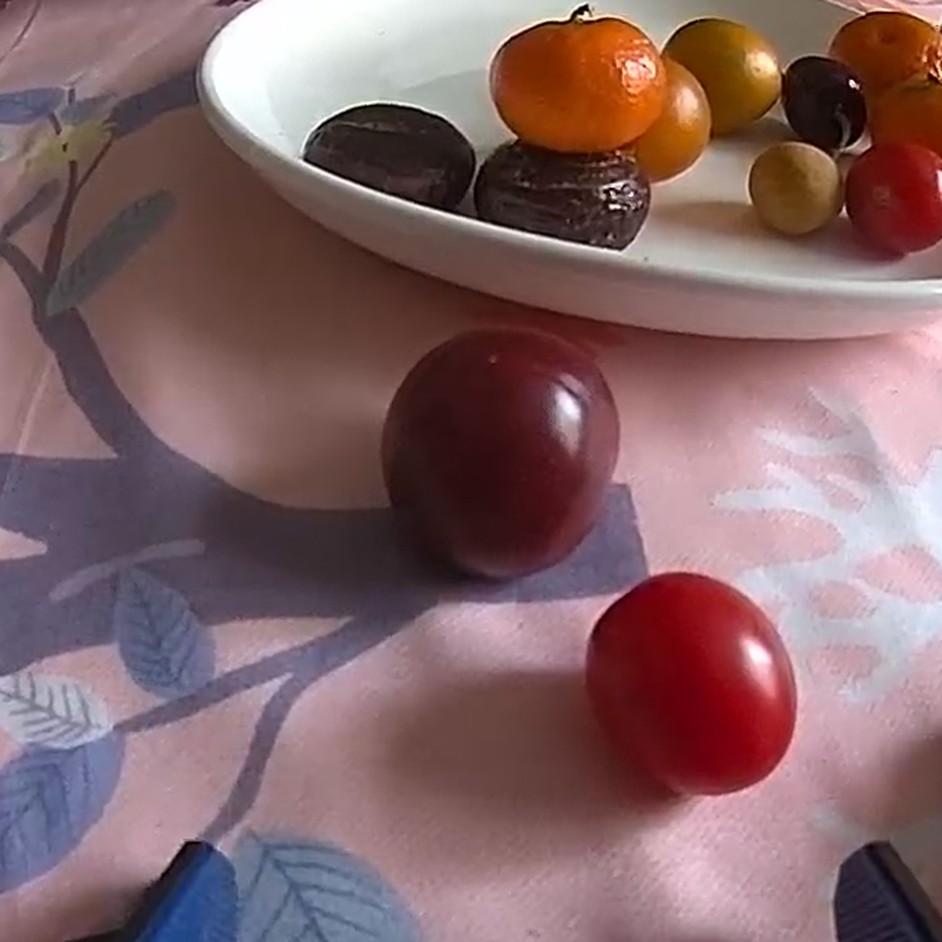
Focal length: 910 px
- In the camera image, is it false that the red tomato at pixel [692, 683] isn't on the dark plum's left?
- no
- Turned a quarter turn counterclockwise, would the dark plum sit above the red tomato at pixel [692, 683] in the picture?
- no
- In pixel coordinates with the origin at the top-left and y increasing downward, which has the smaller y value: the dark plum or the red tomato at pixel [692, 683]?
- the dark plum
